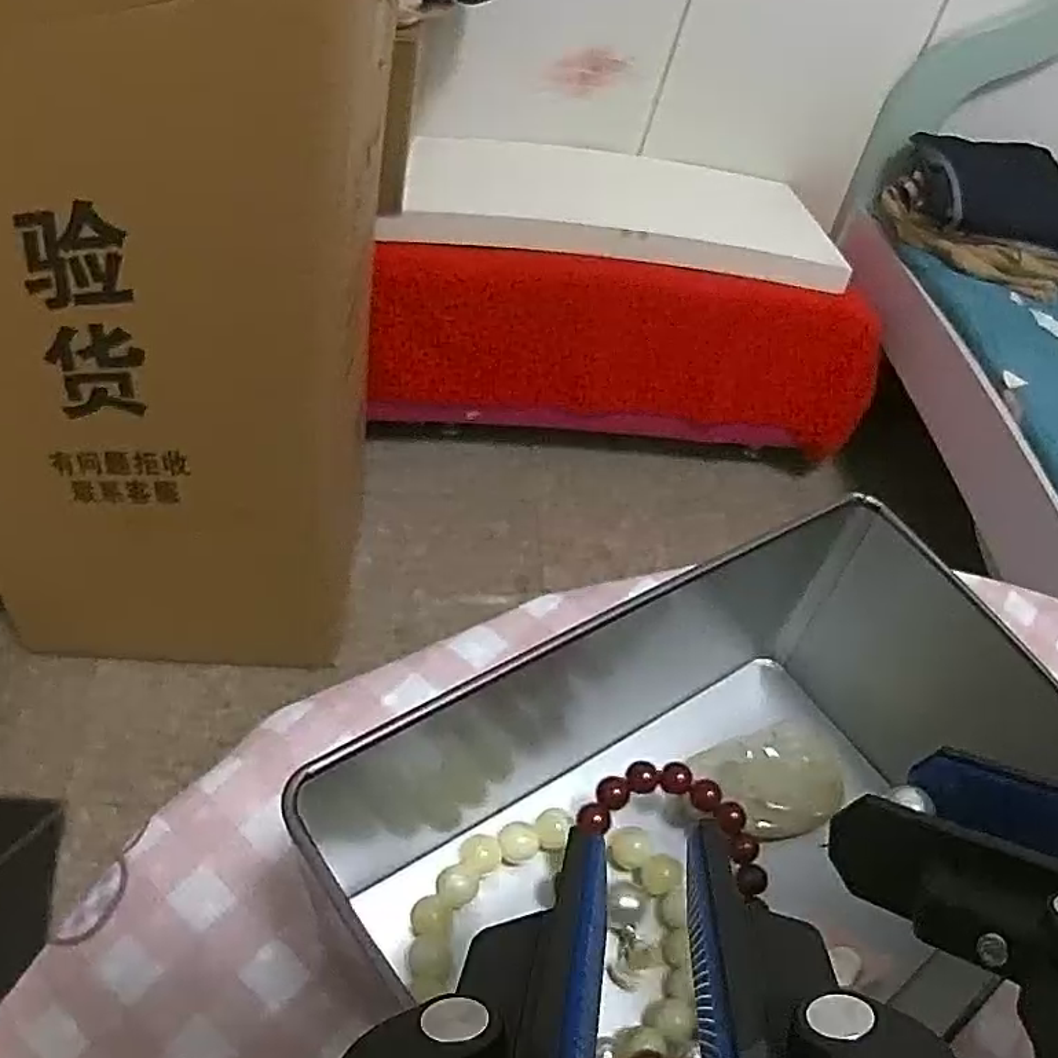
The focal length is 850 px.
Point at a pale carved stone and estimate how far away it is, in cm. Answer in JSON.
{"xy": [776, 786], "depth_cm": 21.1}
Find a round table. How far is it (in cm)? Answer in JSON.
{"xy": [212, 923], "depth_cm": 16.4}
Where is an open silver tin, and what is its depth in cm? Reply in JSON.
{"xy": [927, 621], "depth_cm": 19.2}
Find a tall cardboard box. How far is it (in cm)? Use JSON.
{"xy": [130, 290], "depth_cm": 56.3}
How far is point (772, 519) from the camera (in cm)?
133.5
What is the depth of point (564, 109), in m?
1.139
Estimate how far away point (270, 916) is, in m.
0.169
